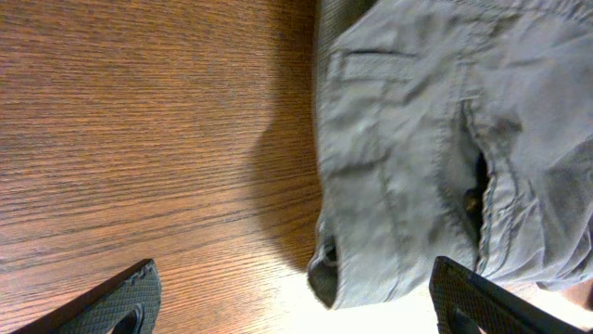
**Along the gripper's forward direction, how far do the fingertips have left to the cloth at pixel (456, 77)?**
4.7 in

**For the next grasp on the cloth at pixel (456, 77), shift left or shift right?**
right

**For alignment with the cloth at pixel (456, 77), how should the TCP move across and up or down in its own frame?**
3.9 in right, 1.6 in up

